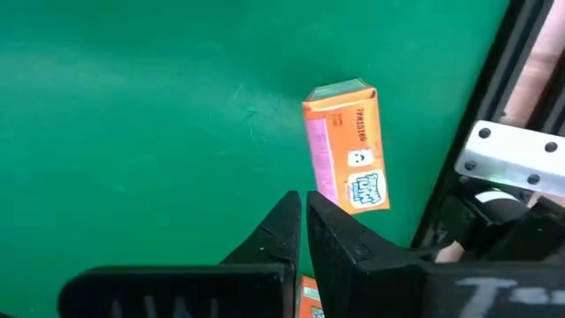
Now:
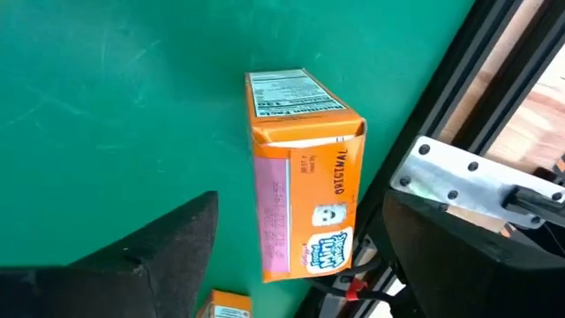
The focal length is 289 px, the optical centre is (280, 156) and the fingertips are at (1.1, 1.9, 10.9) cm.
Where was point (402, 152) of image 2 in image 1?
[462, 138]
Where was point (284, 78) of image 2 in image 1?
[340, 84]
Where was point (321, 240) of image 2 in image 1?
[358, 179]
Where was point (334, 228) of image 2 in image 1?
[365, 168]
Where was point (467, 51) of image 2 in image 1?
[509, 41]
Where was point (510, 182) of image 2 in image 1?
out of view
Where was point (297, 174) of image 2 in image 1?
[331, 127]
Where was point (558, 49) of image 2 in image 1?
out of view
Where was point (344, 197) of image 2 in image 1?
[368, 143]
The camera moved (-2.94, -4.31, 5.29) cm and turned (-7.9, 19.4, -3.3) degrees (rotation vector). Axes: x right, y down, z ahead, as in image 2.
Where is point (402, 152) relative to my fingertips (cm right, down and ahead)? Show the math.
In image 1: (462, 138)
Lens distortion: small
Corrected for the turn = (462, 138) rotated by (7.9, -19.4, 3.3) degrees = (349, 109)
Shift in x = 349 - 402 = -53 px
Pixels from centre = 349 - 280 = 69 px
Depth = (focal length × move right - pixels from centre × move ahead) / shift = (289 × (-2.94) - 69 × 5.29) / (-53) = (-849.66 - 365.01) / (-53) = -1214.67 / (-53) = 22.9 cm
Right of the camera = (x - centre x) × depth / focal length = (402 - 280) × 22.9 / 289 = 9.7 cm
Down from the camera = (y - centre y) × depth / focal length = (152 - 156) × 22.9 / 289 = -0.3 cm
From the fingertips = (right, down, depth) - fingertips = (9.7, -0.3, 22.9) - (1.1, 1.9, 10.9) = (8.6, -2.2, 12.0) cm
If I closed now, would that point be between the fingertips? no
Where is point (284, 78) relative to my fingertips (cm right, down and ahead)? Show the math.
In image 1: (340, 84)
Lens distortion: small
Corrected for the turn = (340, 84) rotated by (7.9, -19.4, 3.3) degrees = (247, 42)
Shift in x = 247 - 284 = -37 px
Pixels from centre = 247 - 280 = -33 px
Depth = (focal length × move right - pixels from centre × move ahead) / shift = (289 × (-2.94) - (-33) × 5.29) / (-37) = (-849.66 - (-174.57)) / (-37) = -675.09 / (-37) = 18.2 cm
Right of the camera = (x - centre x) × depth / focal length = (284 - 280) × 18.2 / 289 = 0.3 cm
Down from the camera = (y - centre y) × depth / focal length = (78 - 156) × 18.2 / 289 = -4.9 cm
From the fingertips = (right, down, depth) - fingertips = (0.3, -4.9, 18.2) - (1.1, 1.9, 10.9) = (-0.8, -6.8, 7.3) cm
If I closed now, would that point be between the fingertips? no
